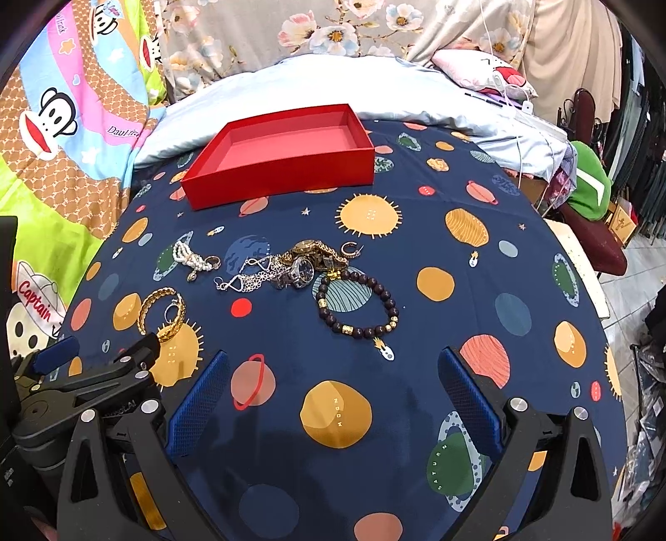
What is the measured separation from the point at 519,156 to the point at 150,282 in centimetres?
73.3

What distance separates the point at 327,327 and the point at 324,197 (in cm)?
16.5

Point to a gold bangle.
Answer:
(166, 310)

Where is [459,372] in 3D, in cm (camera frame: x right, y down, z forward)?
(5.0, 3.7, 9.1)

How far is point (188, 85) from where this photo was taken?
2.749 ft

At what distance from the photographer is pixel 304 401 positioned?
0.530 ft

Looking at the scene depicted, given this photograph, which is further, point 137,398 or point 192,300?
point 192,300

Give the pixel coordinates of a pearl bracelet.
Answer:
(190, 258)

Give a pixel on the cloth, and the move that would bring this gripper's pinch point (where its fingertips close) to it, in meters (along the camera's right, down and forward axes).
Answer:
(458, 300), offset (0.103, -0.020, 0.071)

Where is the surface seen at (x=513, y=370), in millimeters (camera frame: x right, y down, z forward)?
(140, 70, 157)

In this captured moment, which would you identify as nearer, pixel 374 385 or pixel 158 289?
pixel 374 385

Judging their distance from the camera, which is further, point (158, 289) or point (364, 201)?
point (364, 201)

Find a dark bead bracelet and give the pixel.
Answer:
(356,308)

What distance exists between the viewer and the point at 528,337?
6.73 inches

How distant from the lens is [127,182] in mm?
399

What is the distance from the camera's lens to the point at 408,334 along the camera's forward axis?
0.186 metres

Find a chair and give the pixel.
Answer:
[595, 232]

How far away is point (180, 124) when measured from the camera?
500mm

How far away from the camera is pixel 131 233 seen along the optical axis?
0.978 feet

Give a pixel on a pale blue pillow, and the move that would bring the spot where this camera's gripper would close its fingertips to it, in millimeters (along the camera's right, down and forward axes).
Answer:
[291,79], offset (-161, -776, 599)

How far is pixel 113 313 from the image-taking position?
211 mm

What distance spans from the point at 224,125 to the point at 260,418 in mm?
485

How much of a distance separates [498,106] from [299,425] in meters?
0.965
